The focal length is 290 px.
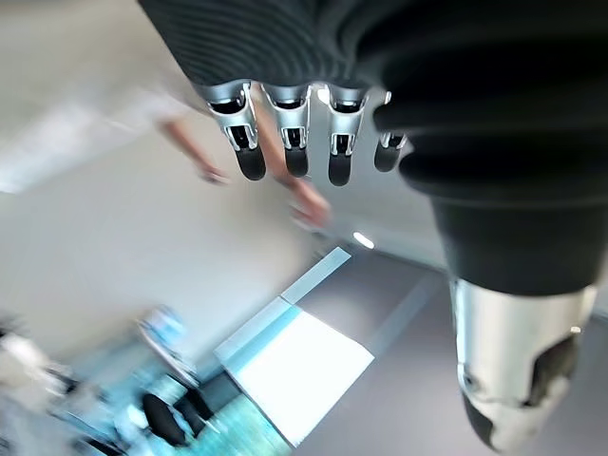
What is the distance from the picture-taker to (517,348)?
0.099 meters

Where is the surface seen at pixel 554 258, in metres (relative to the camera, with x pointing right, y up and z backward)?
(0.060, -0.005, -0.071)

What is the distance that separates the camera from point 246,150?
0.151 m

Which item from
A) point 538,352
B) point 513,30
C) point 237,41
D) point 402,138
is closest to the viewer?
point 513,30

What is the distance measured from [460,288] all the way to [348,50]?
0.267ft

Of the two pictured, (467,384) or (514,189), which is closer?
(514,189)

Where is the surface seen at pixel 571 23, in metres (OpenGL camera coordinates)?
(0.043, 0.035, -0.046)

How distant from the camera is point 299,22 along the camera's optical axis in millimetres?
65

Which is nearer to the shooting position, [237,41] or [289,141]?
[237,41]

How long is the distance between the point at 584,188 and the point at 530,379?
97 mm

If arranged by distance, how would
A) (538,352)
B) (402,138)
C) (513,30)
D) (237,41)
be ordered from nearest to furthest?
(513,30)
(237,41)
(538,352)
(402,138)

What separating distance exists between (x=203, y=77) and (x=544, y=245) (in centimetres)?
10.6

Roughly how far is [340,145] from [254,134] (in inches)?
1.92

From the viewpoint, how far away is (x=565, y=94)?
0.166 feet

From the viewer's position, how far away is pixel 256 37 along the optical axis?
73 millimetres

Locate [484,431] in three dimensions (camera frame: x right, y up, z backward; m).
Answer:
(0.104, -0.117, -0.173)

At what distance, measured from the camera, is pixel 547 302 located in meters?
0.083

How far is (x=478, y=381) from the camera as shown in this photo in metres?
0.147

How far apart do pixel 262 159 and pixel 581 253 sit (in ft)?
0.467

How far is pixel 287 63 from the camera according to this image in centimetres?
7.7

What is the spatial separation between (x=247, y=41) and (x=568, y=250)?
9.6 cm

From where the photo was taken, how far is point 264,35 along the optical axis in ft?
0.236
